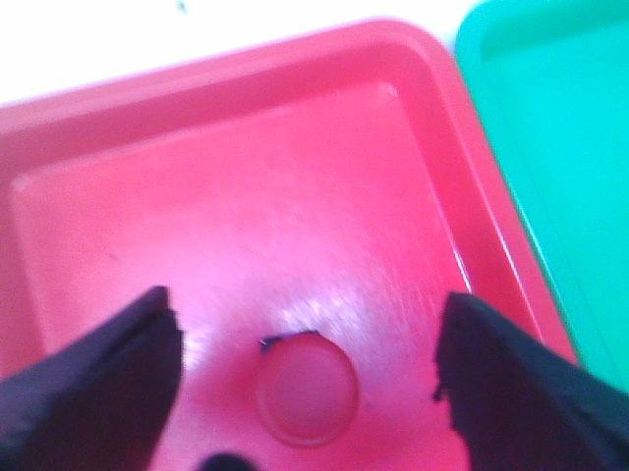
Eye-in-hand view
- viewer distance to point (x=62, y=110): 9.0 inches.
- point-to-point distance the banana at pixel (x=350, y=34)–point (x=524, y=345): Banana not found.
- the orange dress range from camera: Can't see any orange dress.
